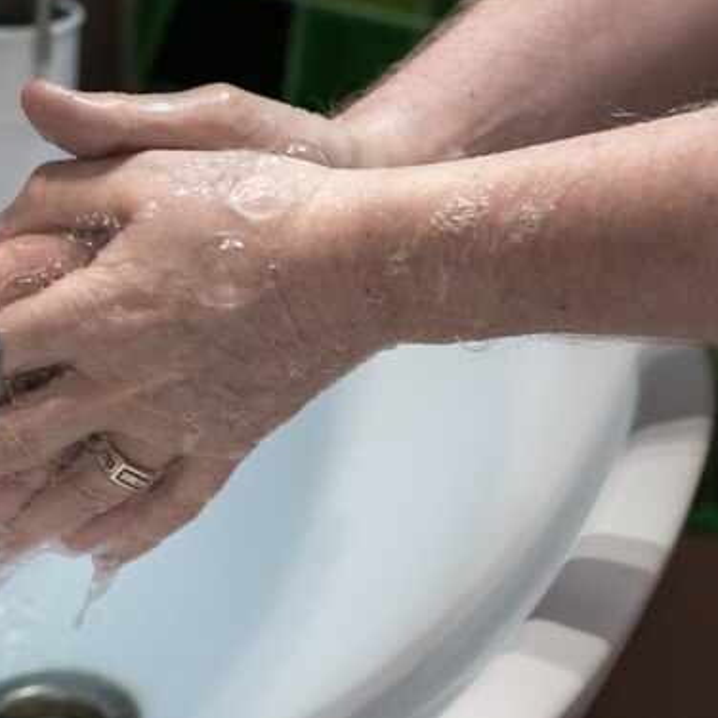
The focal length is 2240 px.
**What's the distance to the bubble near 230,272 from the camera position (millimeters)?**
731 mm

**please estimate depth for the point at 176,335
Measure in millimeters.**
736 mm

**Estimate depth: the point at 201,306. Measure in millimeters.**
732 mm

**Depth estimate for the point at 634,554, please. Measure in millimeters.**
800 mm

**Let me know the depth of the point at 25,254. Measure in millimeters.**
764 mm

